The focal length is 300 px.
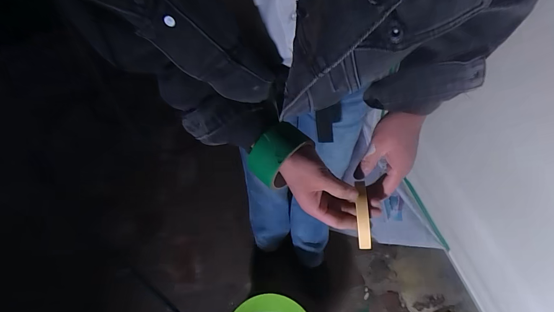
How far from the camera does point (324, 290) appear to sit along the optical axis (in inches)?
41.96

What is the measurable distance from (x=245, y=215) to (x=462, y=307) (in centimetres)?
83.3

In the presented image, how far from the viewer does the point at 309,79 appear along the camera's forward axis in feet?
0.781

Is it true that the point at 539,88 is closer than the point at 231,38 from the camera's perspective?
No

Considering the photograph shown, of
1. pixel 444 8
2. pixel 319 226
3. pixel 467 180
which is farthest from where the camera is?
pixel 319 226

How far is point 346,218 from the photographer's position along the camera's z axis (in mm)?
391

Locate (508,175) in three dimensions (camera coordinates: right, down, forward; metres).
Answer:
(0.575, 0.049, 0.737)

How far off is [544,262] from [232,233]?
88.1 centimetres

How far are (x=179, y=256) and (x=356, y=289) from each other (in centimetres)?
72.1

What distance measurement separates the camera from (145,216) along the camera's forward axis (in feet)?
3.886

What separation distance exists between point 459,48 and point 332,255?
93.9cm

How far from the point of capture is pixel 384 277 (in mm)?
1108

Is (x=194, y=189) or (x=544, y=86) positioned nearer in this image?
(x=544, y=86)

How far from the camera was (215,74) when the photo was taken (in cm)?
27.5

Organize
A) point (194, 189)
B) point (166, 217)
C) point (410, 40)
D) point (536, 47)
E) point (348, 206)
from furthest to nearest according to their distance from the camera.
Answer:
point (194, 189)
point (166, 217)
point (536, 47)
point (348, 206)
point (410, 40)

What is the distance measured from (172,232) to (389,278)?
0.885 metres

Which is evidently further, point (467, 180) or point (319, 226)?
point (319, 226)

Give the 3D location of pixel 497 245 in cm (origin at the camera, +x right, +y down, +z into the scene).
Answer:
(54.8, 22.4, 73.9)

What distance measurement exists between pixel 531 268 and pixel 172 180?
1.302 metres

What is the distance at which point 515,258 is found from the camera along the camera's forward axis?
0.705 metres

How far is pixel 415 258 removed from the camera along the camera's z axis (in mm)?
1143

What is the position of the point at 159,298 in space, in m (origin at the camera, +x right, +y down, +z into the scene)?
(-0.437, 0.529, 1.105)

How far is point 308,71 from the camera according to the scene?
23.6 centimetres
